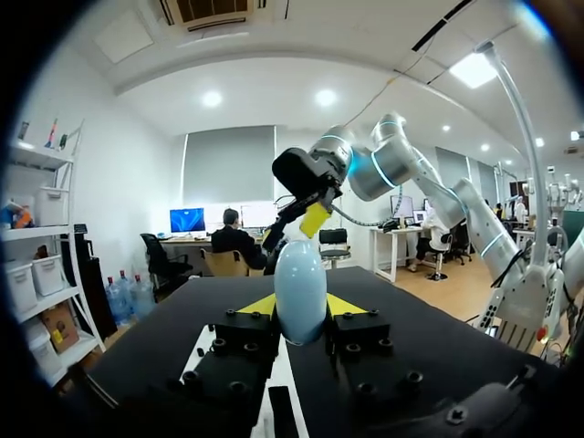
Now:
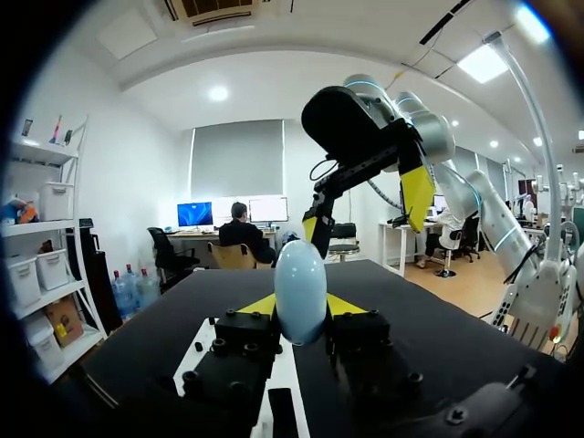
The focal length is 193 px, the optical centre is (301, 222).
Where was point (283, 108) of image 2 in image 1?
[276, 113]
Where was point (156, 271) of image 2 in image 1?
[149, 277]
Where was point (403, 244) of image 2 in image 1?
[394, 248]
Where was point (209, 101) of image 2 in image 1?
[202, 107]
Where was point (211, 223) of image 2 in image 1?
[203, 229]
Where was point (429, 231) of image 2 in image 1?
[420, 235]
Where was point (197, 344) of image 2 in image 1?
[199, 350]
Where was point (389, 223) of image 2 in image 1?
[380, 228]
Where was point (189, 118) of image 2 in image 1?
[182, 123]
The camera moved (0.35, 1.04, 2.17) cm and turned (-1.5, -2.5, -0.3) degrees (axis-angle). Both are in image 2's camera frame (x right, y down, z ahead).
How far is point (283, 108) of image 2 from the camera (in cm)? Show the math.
Match in image 1: (276, 113)
Lens distortion: too large to triangulate
Depth ≈ 248.0 cm
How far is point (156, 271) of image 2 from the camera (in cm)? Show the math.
Match in image 1: (149, 277)
Lens distortion: too large to triangulate
Depth ≈ 207.7 cm
